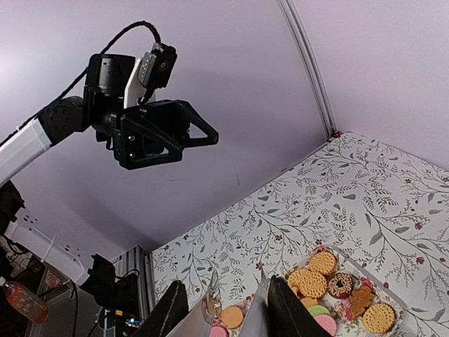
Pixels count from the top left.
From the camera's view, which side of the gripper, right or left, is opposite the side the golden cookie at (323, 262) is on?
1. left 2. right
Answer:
1. left
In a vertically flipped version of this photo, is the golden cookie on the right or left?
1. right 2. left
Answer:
1. right
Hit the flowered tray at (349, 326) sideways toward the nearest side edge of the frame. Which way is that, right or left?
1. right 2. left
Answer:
1. right
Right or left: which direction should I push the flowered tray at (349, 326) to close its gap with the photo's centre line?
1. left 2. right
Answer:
1. left
